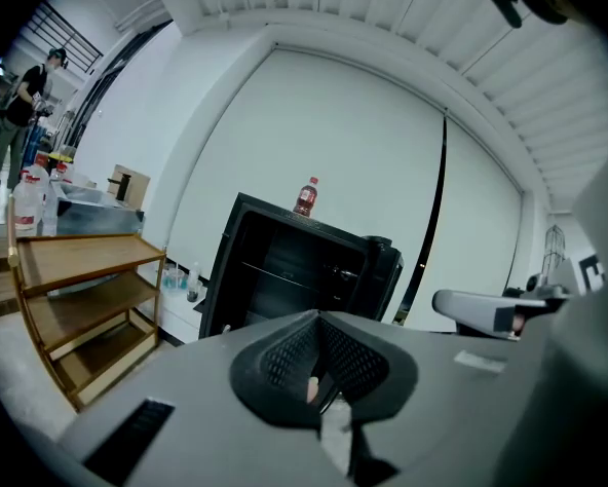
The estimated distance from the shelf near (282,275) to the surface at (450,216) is 129.7 cm.
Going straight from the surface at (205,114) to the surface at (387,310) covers 187.0 cm.
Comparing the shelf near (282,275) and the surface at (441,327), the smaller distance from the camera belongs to the shelf near (282,275).
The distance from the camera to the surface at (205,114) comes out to 77.0 cm.
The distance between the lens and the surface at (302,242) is 66.4 cm.
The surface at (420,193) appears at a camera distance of 92.0 cm.
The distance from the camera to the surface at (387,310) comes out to 97.2 cm.
